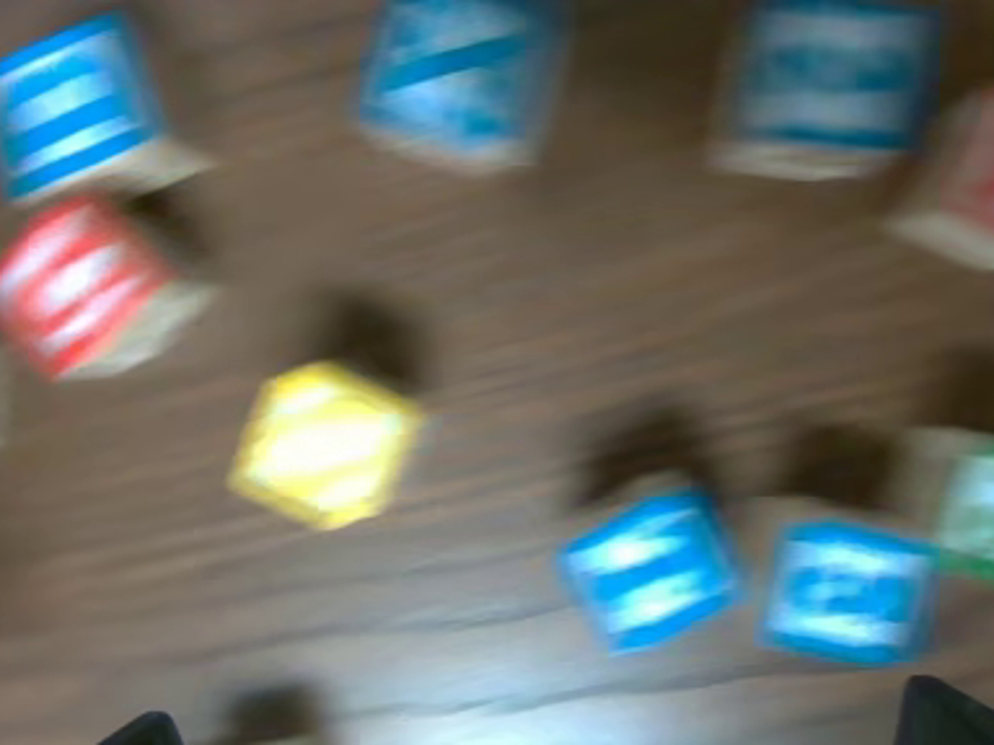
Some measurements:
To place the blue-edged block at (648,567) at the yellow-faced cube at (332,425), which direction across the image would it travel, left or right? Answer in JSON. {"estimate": "left"}
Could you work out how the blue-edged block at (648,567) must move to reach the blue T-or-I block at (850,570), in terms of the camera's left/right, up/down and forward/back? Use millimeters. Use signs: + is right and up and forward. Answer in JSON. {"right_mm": 45, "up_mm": 0, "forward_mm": -4}
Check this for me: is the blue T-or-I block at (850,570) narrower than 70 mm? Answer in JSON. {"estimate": true}
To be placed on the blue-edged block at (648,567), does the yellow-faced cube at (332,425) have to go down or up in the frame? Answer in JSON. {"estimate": "down"}
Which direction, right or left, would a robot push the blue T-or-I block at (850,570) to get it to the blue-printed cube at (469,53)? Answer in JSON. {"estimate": "left"}
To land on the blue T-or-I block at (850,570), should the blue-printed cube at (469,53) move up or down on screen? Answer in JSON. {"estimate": "down"}
